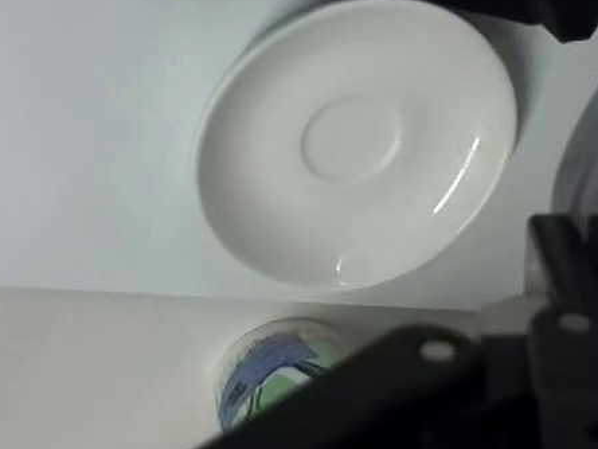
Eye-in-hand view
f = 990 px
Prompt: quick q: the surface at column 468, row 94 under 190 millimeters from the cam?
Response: no

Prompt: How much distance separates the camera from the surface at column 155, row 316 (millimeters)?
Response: The depth is 398 millimeters.

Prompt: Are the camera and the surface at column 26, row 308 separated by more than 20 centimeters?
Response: yes

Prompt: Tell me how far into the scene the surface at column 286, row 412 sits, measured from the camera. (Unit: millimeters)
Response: Maybe 111 millimeters.

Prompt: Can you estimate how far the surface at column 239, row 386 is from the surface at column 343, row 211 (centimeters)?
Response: The distance is about 8.3 centimeters.

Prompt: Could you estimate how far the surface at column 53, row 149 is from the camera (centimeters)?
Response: 34.0 centimeters.

